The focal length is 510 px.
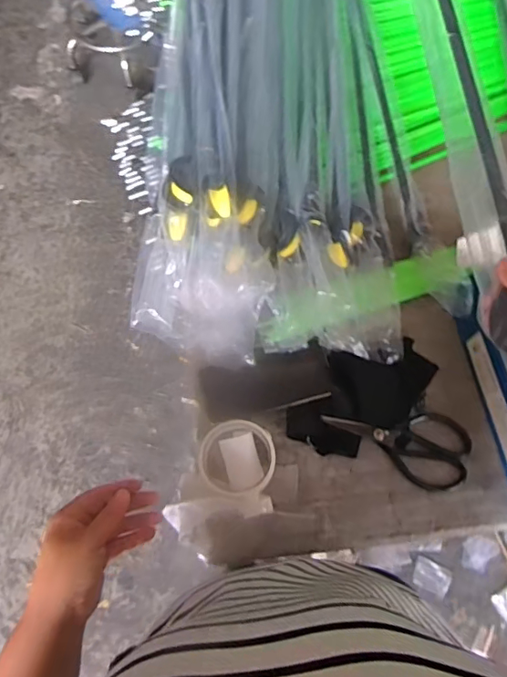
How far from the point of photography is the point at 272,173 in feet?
2.145

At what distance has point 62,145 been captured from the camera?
5.507 feet

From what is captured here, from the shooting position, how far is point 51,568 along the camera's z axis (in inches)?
16.02

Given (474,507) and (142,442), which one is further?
(142,442)

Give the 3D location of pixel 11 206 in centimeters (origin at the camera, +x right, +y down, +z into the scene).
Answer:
(-76.0, -41.4, 161.1)

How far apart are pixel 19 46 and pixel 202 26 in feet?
4.773

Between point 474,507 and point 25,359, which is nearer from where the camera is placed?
point 474,507

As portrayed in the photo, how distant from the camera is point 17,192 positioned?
1625 millimetres

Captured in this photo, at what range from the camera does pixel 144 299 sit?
23.93 inches

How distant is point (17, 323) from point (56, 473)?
1.492ft

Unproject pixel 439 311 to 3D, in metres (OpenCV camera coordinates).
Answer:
(0.240, -0.035, 0.662)

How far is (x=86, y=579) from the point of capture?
0.415 m

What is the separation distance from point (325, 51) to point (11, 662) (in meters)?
0.805

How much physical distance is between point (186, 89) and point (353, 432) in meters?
0.499

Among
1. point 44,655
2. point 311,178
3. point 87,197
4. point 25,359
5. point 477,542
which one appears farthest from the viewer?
point 87,197

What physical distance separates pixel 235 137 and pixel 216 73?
0.102 meters

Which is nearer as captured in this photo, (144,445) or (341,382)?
(341,382)

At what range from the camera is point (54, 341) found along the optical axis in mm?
1451

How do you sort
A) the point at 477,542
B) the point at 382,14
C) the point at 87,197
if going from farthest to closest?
the point at 87,197 > the point at 477,542 > the point at 382,14

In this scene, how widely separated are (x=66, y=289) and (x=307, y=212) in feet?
3.514

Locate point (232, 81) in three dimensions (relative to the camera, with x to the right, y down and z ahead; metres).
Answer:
(-0.029, -0.353, 0.705)

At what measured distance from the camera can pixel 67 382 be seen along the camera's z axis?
1.421 m

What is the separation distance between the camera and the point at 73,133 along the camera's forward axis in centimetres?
168.7
